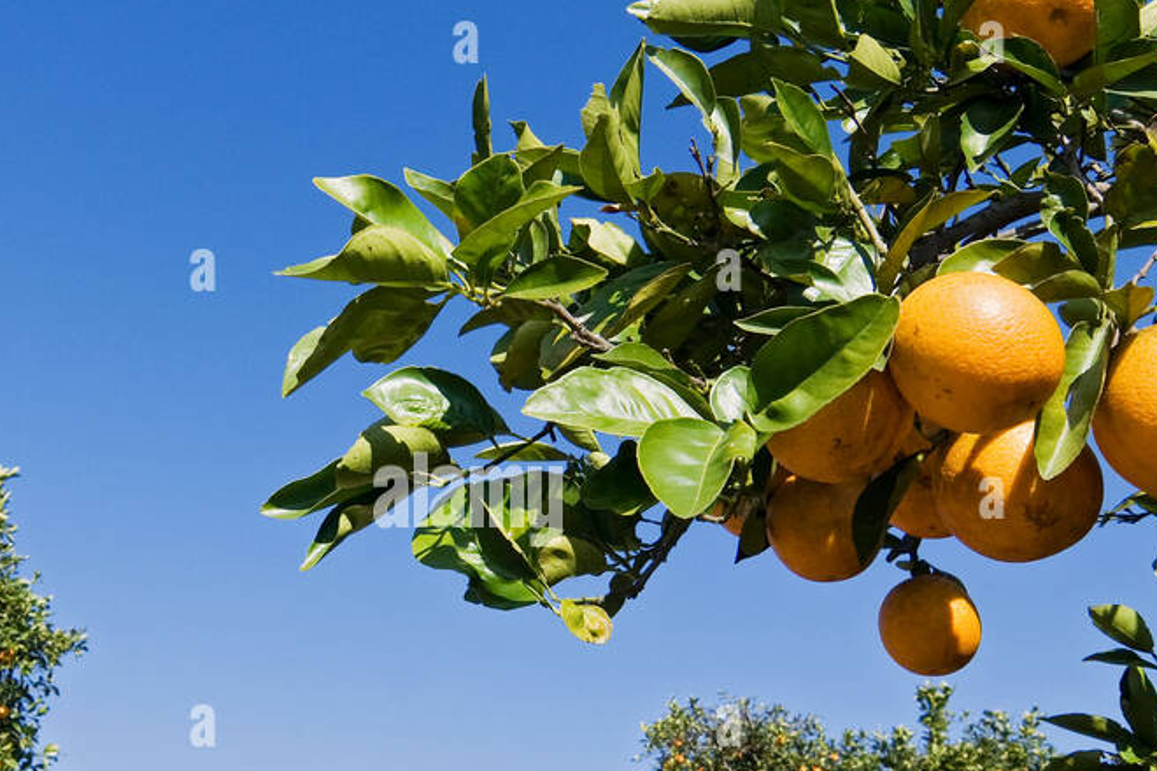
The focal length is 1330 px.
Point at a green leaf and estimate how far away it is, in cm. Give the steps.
Location: (377, 260)
Edge pixels: (279, 272), (444, 256)
Span in pixels = √((444 - 279)² + (272 - 256)²) = 166 px
Actual span ≈ 6.8 cm
Depth = focal length · actual span / span in pixels = 1330 · 6.8 / 166 = 54.5 cm
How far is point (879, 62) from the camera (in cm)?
56.0
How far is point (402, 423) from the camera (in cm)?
56.2
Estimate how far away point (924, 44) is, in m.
0.572
